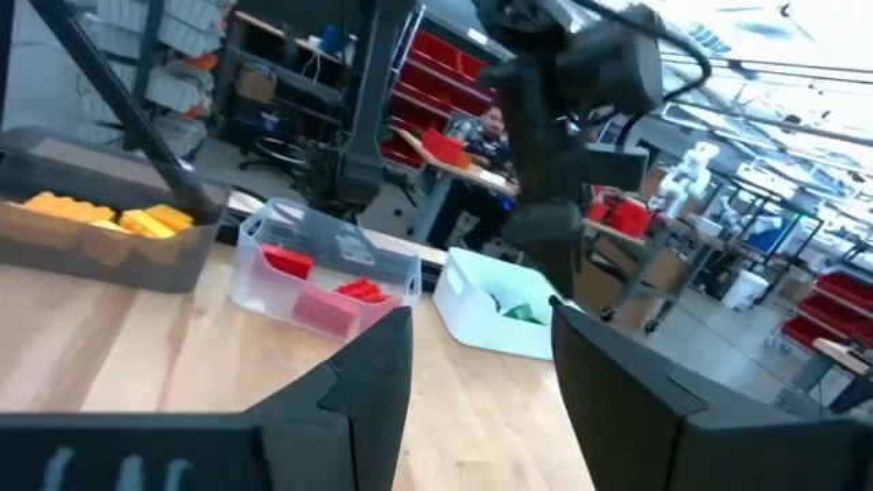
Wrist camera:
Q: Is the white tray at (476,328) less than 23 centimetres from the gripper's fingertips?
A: no
